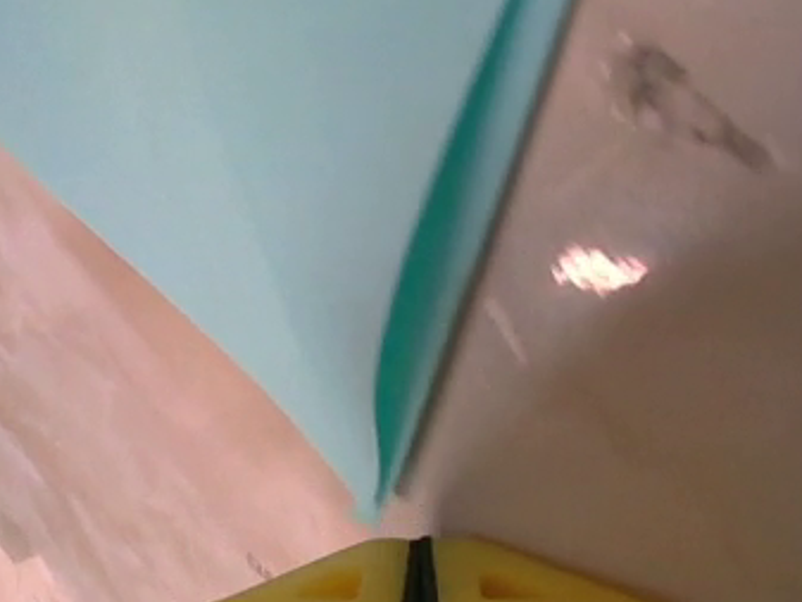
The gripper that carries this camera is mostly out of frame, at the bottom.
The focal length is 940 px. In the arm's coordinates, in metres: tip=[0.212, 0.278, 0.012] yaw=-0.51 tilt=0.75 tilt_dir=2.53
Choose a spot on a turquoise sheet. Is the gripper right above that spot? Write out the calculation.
Turquoise sheet: at (258, 5)
Where the gripper would land: (442, 569)
Gap right in the picture ≈ -0.021 m
Gap up in the picture ≈ 0.055 m
Picture right, in the arm's axes = (cos(yaw), sin(yaw)) = (cos(-0.51), sin(-0.51)) = (0.873, -0.488)
Picture up, in the arm's axes = (-sin(yaw), cos(yaw)) = (0.488, 0.873)
Move = gap right × picture right + gap up × picture up = -0.021 × (0.873, -0.488) + 0.055 × (0.488, 0.873) = (0.009, 0.058) m
Target = tip + move = (0.212, 0.278) + (0.009, 0.058) = (0.221, 0.336) m
Length of the move = √(0.009² + 0.058²) = 0.059 m
Lined up (within 0.02 m)? 0.059 ≥ 0.02, so no
